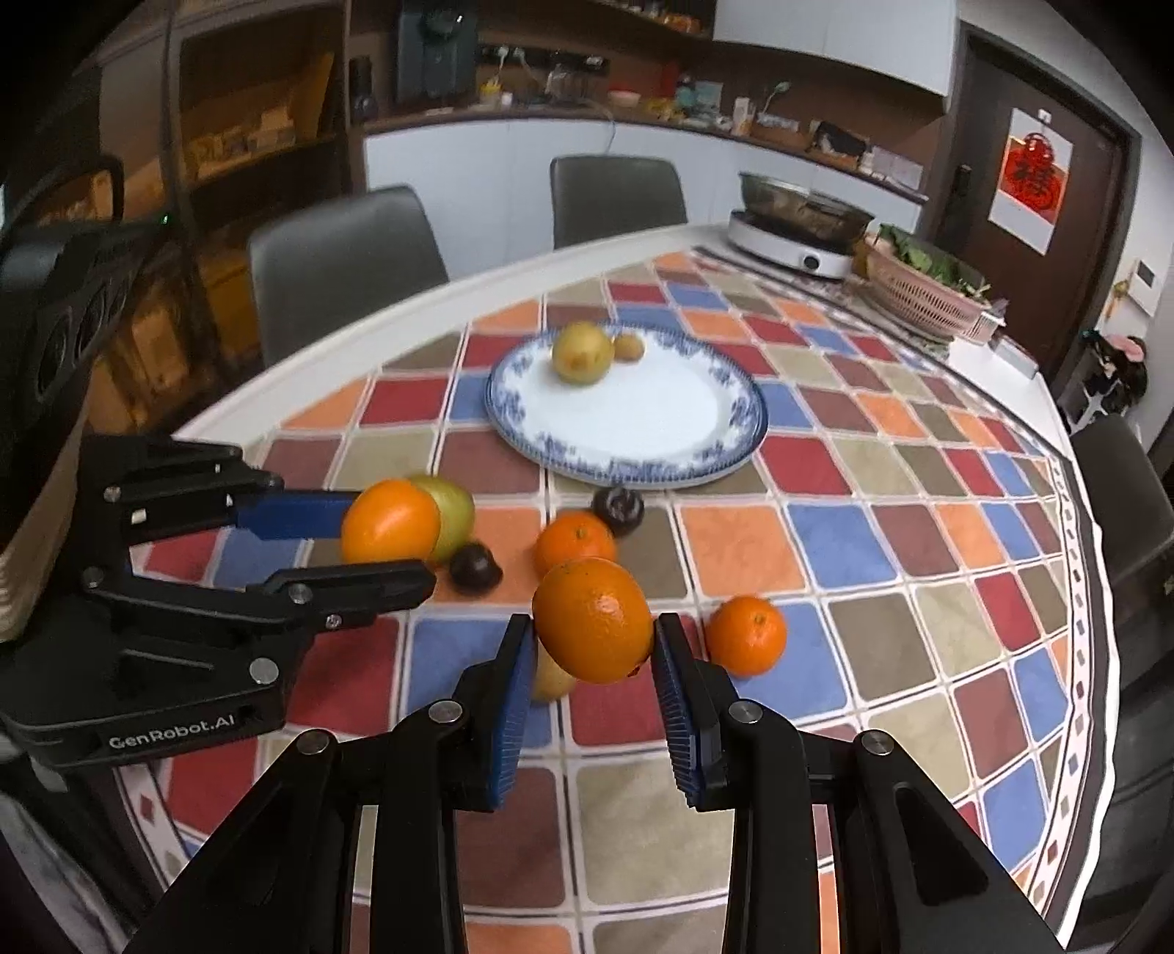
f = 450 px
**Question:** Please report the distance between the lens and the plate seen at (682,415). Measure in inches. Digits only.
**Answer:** 13.2

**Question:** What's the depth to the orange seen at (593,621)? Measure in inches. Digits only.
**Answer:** 4.3

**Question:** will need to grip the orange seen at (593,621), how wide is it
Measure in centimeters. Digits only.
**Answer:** 3.0

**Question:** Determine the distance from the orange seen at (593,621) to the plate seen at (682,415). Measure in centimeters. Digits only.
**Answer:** 25.4

